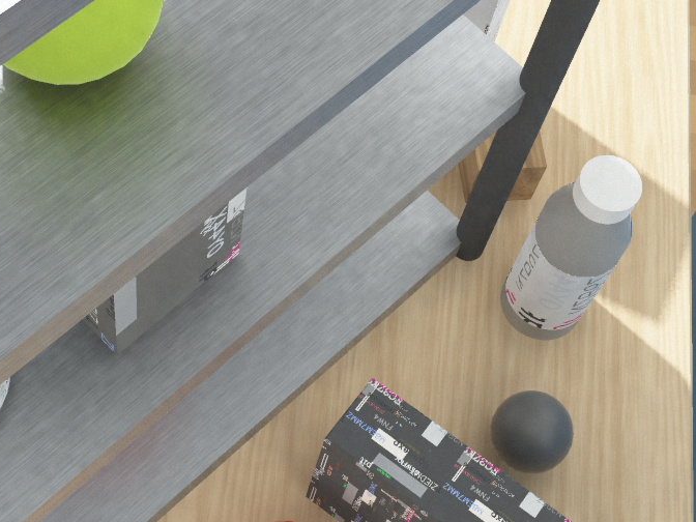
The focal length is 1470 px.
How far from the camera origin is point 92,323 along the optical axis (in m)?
0.586

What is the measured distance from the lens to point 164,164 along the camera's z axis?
0.455 m

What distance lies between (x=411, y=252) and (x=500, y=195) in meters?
0.072

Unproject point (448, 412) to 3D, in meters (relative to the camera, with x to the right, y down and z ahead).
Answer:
(0.054, 0.081, 0.782)

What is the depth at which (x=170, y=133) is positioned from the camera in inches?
18.11

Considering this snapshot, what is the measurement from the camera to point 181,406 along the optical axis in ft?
2.453

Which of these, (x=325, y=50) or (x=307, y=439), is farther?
(x=307, y=439)

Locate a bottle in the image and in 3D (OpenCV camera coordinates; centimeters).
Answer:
(572, 249), at (10.9, -0.6, 71.5)

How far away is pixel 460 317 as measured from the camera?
806 mm

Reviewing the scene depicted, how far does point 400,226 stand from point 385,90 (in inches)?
6.24

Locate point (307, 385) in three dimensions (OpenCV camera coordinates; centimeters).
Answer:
(-2.2, 6.6, 77.3)

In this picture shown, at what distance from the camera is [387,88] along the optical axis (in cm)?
66.0

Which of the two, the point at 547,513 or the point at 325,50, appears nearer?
the point at 325,50

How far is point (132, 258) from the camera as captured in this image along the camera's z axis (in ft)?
1.451

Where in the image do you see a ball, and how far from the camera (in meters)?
(531,432), 0.739 meters

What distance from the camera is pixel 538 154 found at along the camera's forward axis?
0.811 meters

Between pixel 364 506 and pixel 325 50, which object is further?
pixel 364 506

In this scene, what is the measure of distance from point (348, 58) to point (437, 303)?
34.4 cm

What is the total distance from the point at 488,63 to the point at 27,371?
250mm
